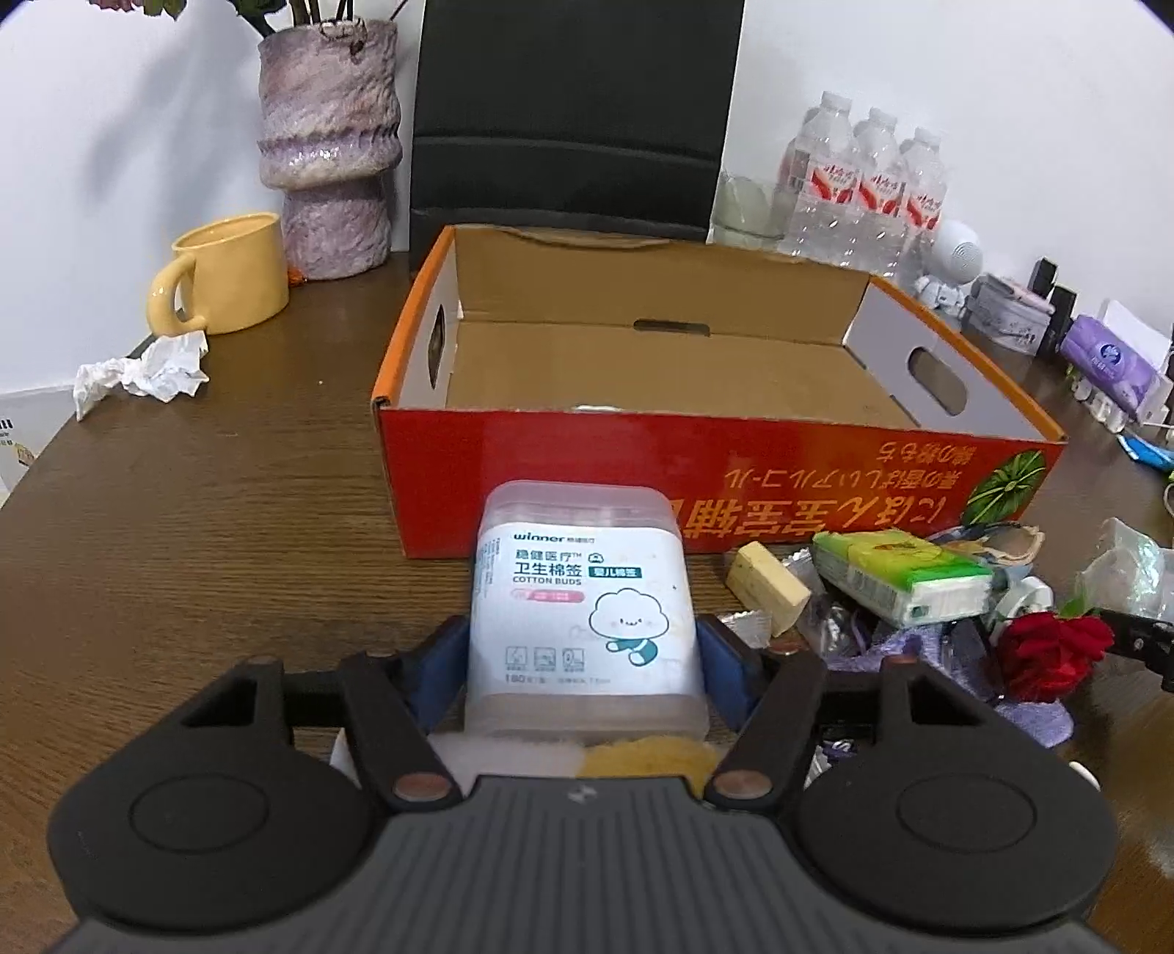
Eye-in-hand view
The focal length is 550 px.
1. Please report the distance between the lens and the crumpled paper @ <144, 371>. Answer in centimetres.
27.4 cm
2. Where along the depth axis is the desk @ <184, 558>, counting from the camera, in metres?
0.191 m
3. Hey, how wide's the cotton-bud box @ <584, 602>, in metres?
0.059 m
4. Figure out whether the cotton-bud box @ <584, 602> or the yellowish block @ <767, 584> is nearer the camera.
the cotton-bud box
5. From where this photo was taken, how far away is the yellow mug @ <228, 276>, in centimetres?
32.1 cm
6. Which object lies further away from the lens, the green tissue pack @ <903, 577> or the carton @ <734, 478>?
the carton
